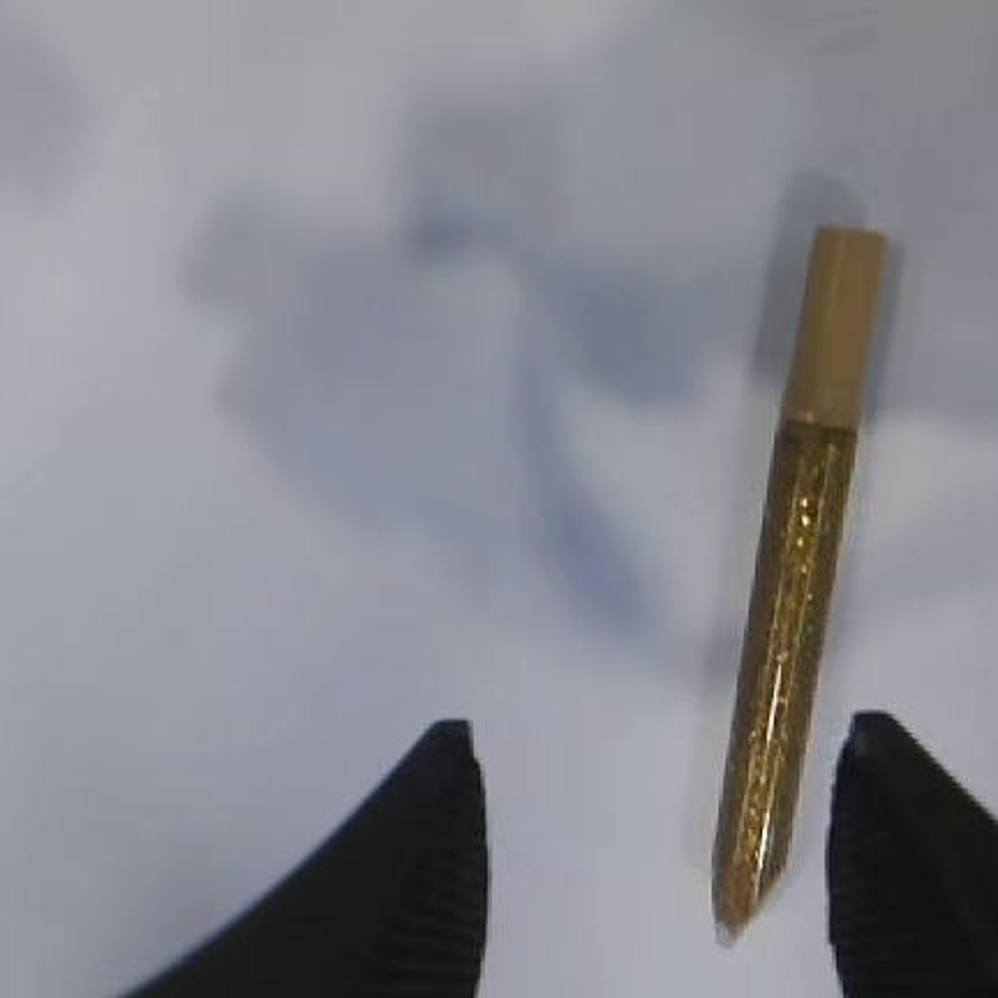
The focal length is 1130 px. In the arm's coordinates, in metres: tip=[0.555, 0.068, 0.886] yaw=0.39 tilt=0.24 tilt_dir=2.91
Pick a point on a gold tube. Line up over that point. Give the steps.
Gold tube: at (807, 472)
Going straight down, the gripper lands at: (739, 508)
Offset right in the image: about 0.012 m
Offset up in the image: about 0.011 m
Image right, in the arm's axes = (cos(yaw), sin(yaw)) = (cos(0.39), sin(0.39)) = (0.925, 0.380)
Image up, in the arm's axes = (-sin(yaw), cos(yaw)) = (-0.380, 0.925)
Move = offset right * image right + offset up * image up = 0.012 * (0.925, 0.380) + 0.011 * (-0.380, 0.925) = (0.007, 0.015) m
New position = tip + move = (0.555, 0.068) + (0.007, 0.015) = (0.562, 0.083) m
Distance to move = sqrt(0.007^2 + 0.015^2) = 0.017 m
Lined up before the move (within 0.02 m)? 0.017 < 0.02, so yes
